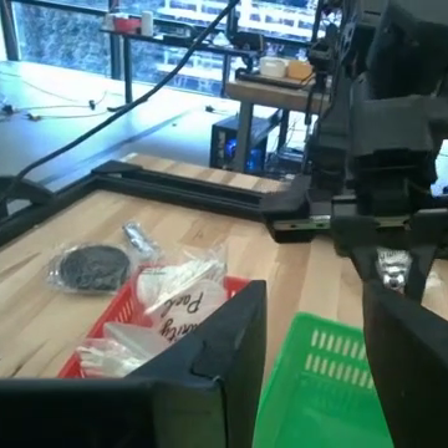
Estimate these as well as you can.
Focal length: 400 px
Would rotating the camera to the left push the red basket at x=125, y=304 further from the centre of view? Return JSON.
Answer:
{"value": "no"}
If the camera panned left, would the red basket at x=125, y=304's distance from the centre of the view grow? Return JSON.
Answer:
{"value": "no"}
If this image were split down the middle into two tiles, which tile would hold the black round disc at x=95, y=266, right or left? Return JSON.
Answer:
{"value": "left"}
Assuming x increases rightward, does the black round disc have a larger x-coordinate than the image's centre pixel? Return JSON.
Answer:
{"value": "no"}
